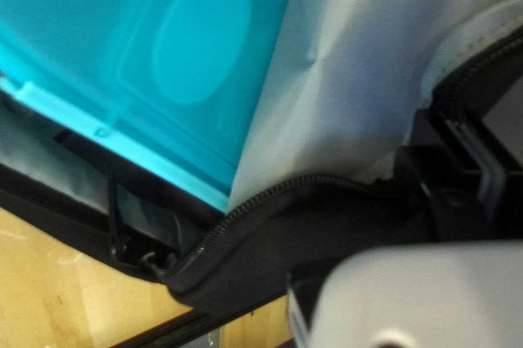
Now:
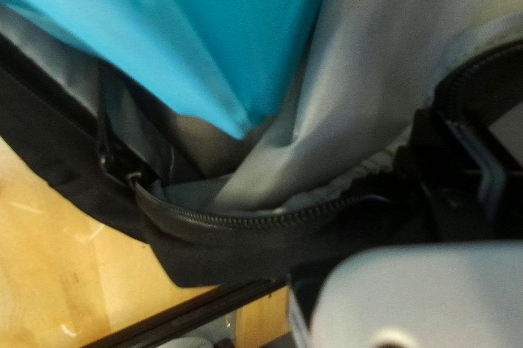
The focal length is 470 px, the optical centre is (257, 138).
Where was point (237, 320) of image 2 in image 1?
[220, 338]
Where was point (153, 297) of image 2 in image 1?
[136, 317]
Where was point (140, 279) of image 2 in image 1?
[123, 300]
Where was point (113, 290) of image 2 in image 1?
[96, 311]
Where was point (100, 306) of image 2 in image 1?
[84, 327]
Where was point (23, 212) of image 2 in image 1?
[8, 238]
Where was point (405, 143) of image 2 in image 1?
moved
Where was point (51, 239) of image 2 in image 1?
[35, 264]
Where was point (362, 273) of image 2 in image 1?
on the gripper
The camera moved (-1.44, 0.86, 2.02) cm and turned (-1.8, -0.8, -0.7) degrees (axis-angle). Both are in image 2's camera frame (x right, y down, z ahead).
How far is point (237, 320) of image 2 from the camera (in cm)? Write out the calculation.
Match in image 1: (220, 338)
Lens distortion: small
Corrected for the turn = (220, 338) rotated by (1.8, 0.8, 0.7) degrees = (225, 320)
Disparity in x = 225 − 237 = -12 px
Pixels from centre = 225 − 257 = -32 px
Depth = (focal length × move right − pixels from centre × move ahead) ÷ disparity = (470 × (-1.44) − (-32) × 2.02) ÷ (-12) = (-676.8 − (-64.64)) ÷ (-12) = -612.16 ÷ (-12) = 51.0 cm
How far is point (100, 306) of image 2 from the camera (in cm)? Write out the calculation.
Match in image 1: (84, 327)
Lens distortion: small
Corrected for the turn = (84, 327) rotated by (1.8, 0.8, 0.7) degrees = (91, 307)
Disparity in x = 91 − 100 = -9 px, too small to triangulate
Depth by eye ≈ 39.3 cm
